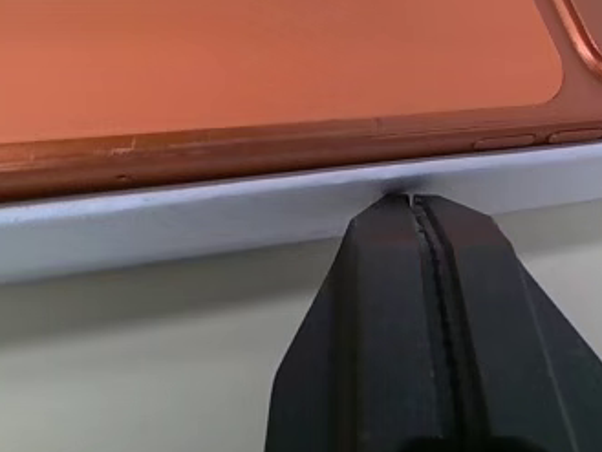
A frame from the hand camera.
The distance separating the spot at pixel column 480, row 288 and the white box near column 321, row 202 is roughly 3.0cm.
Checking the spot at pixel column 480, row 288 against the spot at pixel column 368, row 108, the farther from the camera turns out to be the spot at pixel column 368, row 108.
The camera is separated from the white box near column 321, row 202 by 9.5cm.
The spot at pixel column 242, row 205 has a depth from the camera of 9.1cm.
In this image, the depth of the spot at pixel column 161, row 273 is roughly 10.2cm.
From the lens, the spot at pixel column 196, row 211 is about 8.9cm away.
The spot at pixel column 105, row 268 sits 9.9cm from the camera.
